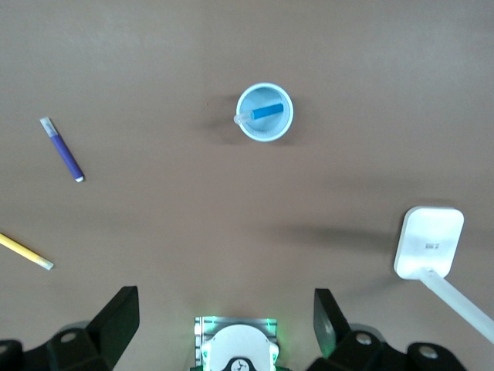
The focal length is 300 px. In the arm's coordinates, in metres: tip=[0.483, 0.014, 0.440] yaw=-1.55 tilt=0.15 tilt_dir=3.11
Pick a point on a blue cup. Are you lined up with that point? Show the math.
Blue cup: pixel (287, 123)
Going straight down, the gripper lands at: (242, 157)
Offset right in the picture ≈ 0.074 m
Offset up in the picture ≈ 0.070 m
Picture right, in the arm's axes = (cos(yaw), sin(yaw)) = (cos(-1.55), sin(-1.55)) = (0.021, -1.000)
Picture up, in the arm's axes = (-sin(yaw), cos(yaw)) = (1.000, 0.021)
Move = offset right * picture right + offset up * picture up = 0.074 * (0.021, -1.000) + 0.070 * (1.000, 0.021) = (0.072, -0.073) m
Target = tip + move = (0.483, 0.014) + (0.072, -0.073) = (0.555, -0.059) m
Distance to move = sqrt(0.072^2 + (-0.073)^2) = 0.103 m
Lined up (within 0.02 m)? 0.103 >= 0.02, so no
